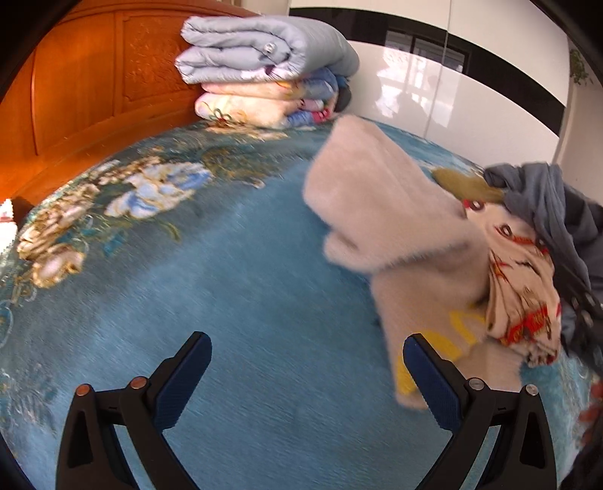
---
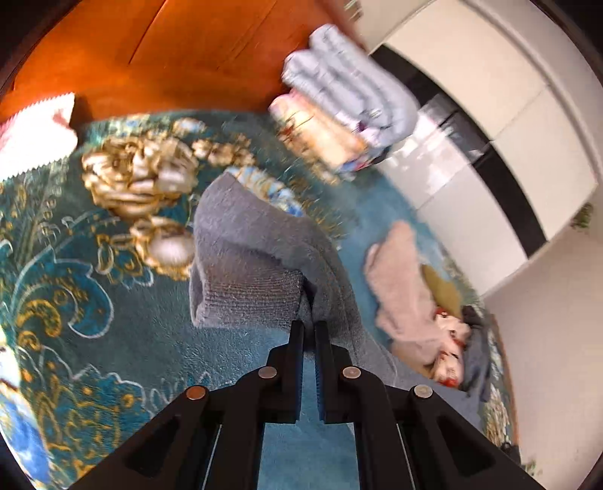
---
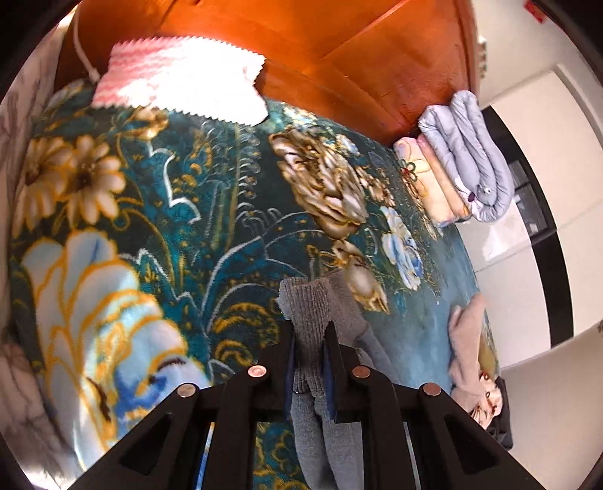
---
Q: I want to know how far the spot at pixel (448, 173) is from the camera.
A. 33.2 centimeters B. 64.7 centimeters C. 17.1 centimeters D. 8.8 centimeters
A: B
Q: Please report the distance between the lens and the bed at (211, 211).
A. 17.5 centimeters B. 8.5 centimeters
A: A
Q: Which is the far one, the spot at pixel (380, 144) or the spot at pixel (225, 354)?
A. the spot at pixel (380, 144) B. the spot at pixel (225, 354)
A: A
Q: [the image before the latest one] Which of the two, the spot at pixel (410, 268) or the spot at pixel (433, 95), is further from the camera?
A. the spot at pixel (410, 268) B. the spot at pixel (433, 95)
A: B
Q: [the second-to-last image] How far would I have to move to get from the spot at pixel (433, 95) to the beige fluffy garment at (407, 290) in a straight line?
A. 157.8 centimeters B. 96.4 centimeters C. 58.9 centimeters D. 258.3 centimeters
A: A
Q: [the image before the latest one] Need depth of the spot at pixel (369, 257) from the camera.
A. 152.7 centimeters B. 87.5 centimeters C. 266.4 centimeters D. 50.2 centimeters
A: D
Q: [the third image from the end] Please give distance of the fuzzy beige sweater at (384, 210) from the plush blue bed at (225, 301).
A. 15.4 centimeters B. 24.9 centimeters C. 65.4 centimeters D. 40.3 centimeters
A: A
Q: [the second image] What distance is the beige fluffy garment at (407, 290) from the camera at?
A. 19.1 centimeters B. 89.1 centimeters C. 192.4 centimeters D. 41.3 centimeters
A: D
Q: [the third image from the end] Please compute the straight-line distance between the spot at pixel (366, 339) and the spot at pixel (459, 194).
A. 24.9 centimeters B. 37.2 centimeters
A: B
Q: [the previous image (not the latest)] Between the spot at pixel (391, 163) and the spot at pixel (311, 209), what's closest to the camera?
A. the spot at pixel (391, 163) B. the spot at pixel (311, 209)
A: B
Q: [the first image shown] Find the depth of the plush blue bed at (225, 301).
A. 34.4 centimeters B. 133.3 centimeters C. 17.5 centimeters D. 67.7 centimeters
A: C
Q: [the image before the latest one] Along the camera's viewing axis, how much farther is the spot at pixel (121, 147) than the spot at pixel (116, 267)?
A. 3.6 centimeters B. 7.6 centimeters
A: B
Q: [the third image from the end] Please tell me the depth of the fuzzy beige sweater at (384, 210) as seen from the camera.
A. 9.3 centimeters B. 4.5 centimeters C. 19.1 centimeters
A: C
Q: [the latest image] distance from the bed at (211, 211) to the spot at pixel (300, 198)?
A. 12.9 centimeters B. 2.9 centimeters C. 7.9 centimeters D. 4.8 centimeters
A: A
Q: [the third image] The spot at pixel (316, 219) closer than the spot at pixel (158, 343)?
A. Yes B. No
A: B
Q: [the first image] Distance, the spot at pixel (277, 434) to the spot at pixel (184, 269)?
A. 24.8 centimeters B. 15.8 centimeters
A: B
